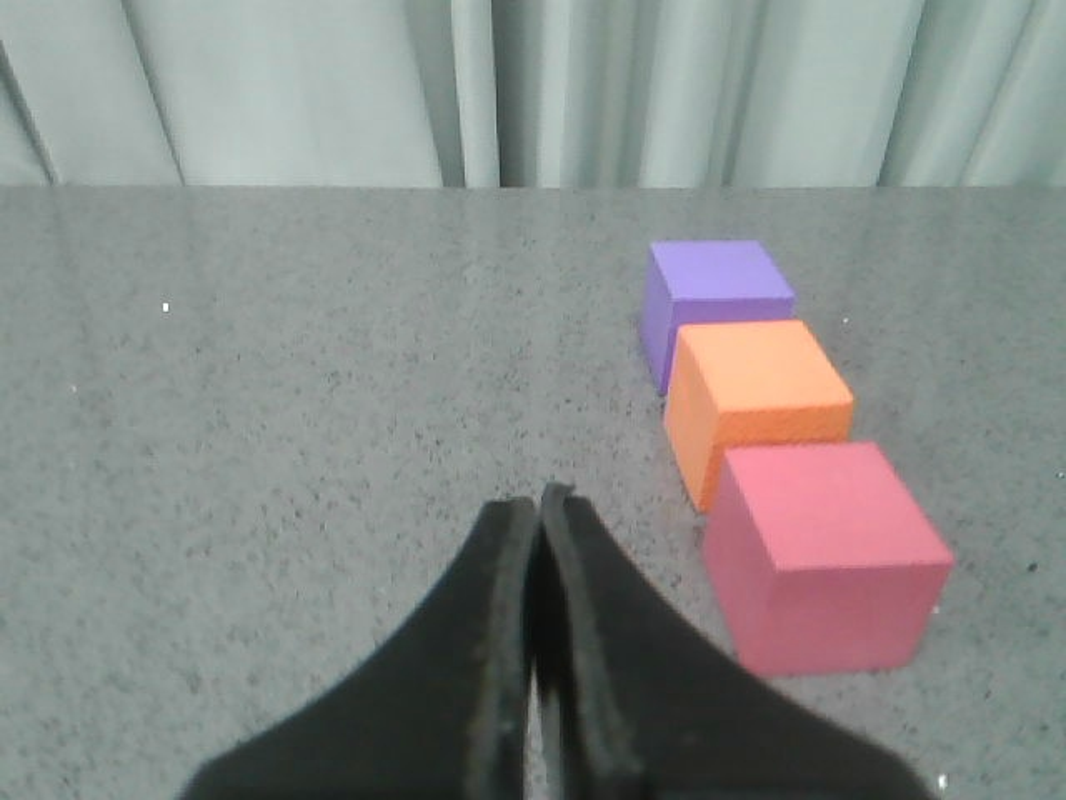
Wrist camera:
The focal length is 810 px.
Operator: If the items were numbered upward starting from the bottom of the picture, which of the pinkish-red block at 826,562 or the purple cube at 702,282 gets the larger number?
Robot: the purple cube
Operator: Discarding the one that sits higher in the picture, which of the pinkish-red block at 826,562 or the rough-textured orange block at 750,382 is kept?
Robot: the pinkish-red block
